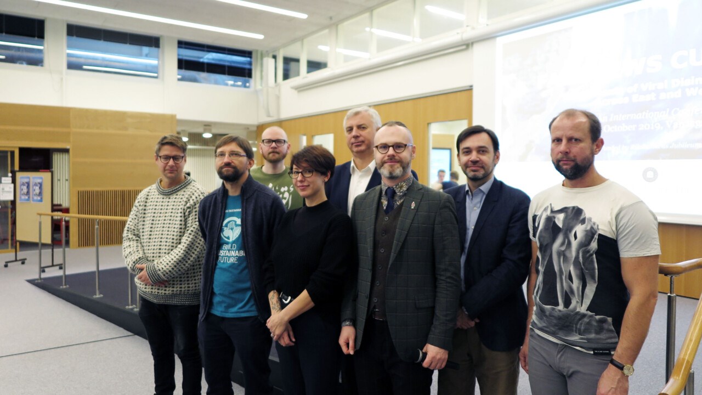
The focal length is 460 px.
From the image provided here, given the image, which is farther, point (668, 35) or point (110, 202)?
point (110, 202)

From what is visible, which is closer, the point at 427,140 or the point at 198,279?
the point at 198,279

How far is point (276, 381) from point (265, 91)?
9.51 metres

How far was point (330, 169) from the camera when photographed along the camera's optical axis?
2014mm

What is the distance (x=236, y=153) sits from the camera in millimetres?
2252

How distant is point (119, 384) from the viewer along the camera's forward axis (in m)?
3.21

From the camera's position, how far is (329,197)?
244cm

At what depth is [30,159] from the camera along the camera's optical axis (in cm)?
955

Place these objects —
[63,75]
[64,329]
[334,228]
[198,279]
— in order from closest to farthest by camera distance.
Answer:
[334,228] → [198,279] → [64,329] → [63,75]

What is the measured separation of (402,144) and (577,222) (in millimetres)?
673

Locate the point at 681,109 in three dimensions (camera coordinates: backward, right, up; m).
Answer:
(-4.74, 3.41, 0.91)

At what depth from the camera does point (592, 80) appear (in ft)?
17.7

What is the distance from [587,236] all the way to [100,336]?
4.22 metres

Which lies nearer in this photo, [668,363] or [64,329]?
[668,363]

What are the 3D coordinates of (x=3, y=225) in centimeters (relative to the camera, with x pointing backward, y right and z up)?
(-856, -648, -53)

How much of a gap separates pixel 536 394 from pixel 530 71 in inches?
208

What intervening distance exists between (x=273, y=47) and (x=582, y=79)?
26.2ft

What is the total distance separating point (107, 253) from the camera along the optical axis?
8633 mm

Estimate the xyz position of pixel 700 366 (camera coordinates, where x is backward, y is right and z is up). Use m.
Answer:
(-3.01, 2.29, -1.10)

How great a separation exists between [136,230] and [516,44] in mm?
5556

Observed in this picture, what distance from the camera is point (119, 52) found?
10383 mm

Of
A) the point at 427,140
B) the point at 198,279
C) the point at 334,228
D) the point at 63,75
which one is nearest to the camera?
the point at 334,228

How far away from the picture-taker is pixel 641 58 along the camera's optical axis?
5023 mm
